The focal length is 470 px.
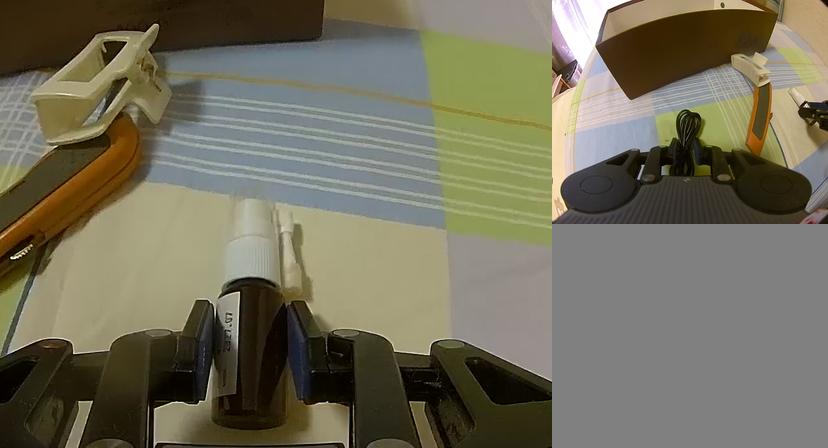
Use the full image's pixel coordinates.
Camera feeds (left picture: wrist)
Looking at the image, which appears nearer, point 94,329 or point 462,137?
point 94,329

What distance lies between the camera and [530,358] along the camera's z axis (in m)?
0.164

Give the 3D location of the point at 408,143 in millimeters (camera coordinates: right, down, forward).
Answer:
(65, -39, 224)

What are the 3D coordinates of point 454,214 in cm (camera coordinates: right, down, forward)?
(7.9, -0.3, 20.1)

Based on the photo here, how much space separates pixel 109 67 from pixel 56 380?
0.544ft

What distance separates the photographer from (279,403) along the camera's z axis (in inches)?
4.89

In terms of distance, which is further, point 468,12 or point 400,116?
point 468,12

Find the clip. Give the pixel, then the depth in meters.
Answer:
[96, 88], 0.188 meters

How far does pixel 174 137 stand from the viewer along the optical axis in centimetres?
22.7

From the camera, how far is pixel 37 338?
170 millimetres

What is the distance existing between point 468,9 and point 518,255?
19.4 centimetres

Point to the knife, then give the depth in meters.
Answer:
(27, 229), 0.181 meters

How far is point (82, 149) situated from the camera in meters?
0.199

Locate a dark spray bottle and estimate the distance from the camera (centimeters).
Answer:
(248, 255), 14.9 centimeters

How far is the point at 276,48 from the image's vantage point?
10.40 inches

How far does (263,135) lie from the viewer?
227mm

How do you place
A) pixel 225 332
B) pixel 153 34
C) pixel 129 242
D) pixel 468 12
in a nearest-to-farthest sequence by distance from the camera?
pixel 225 332 < pixel 129 242 < pixel 153 34 < pixel 468 12

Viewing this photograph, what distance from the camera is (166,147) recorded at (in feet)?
0.733

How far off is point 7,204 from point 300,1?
18.3cm

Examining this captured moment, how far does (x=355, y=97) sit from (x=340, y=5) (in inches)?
3.63

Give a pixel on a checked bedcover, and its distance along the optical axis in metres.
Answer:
[506, 140], 0.225 metres
